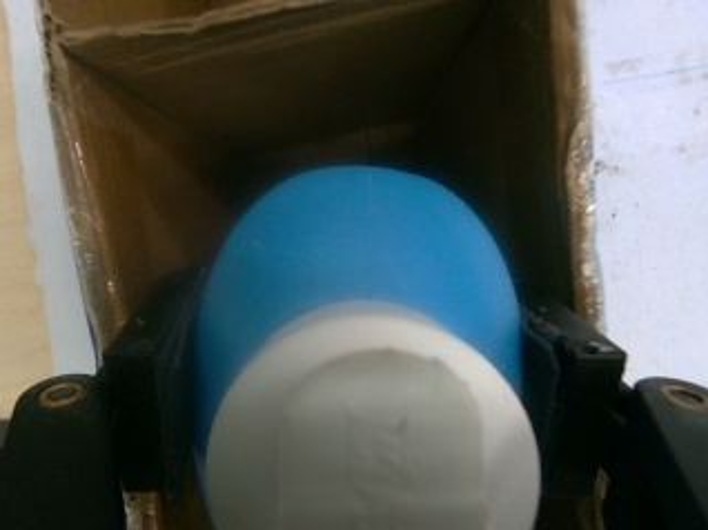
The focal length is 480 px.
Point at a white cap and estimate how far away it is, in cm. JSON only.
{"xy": [372, 437], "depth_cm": 5.4}
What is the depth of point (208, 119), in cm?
16.2
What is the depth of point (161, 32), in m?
0.095
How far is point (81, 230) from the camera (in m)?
0.099
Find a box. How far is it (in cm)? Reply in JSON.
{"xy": [217, 94], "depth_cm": 13.9}
